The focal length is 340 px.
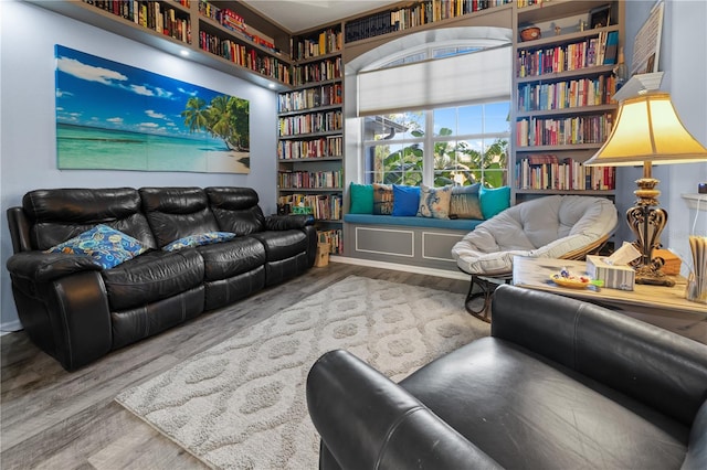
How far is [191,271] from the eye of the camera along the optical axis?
2.40 meters

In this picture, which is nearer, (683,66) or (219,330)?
(683,66)

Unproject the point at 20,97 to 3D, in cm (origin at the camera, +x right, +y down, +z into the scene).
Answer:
(-234, -96, 239)

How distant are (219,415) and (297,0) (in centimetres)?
397

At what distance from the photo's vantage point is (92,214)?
2553mm

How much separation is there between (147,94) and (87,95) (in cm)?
50

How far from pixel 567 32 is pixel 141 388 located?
440 cm

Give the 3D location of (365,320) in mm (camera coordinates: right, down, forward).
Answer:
(84, 623, 2482)

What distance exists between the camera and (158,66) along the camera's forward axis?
3.24 m

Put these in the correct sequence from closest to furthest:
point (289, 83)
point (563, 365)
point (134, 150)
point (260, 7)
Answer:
point (563, 365), point (134, 150), point (260, 7), point (289, 83)

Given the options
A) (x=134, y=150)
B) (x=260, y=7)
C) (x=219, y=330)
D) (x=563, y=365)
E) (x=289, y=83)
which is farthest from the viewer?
(x=289, y=83)

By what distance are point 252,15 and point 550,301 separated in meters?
4.35

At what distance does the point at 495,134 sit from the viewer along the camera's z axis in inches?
150

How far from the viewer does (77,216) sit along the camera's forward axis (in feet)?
8.13

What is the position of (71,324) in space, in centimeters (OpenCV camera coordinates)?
(-144, 46, 175)

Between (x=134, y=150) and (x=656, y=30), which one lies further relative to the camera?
(x=134, y=150)

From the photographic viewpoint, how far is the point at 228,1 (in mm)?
3660

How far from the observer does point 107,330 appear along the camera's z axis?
6.23 ft

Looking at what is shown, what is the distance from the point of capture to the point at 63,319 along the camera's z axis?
1.73 m

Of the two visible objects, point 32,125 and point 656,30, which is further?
point 32,125

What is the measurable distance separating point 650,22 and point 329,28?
10.8 feet

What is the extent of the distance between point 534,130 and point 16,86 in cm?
415

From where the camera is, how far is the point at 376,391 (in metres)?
0.63
